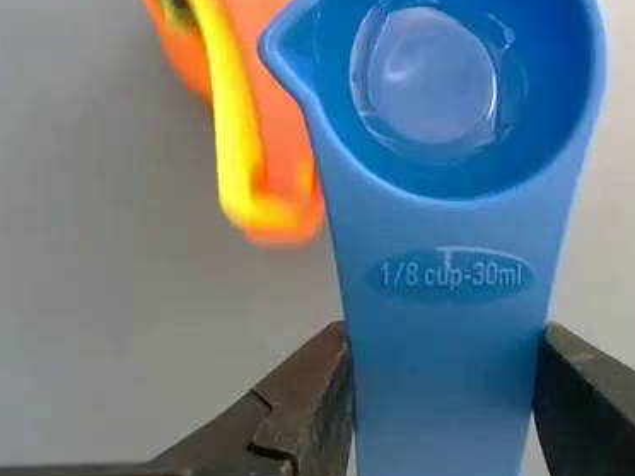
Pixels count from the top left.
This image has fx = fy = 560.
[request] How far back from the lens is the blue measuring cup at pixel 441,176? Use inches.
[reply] The camera is 3.4 inches from the blue measuring cup at pixel 441,176.
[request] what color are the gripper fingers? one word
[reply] Black
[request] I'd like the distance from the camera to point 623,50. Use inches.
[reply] 11.3 inches from the camera.
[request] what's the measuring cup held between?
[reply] the two dark gripper fingers
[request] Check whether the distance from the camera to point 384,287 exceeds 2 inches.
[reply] yep
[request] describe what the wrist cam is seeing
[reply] A gripper holds a blue measuring cup marked 1/8 cup-30ml over a plain grey surface, with a blurry orange and yellow object behind it.
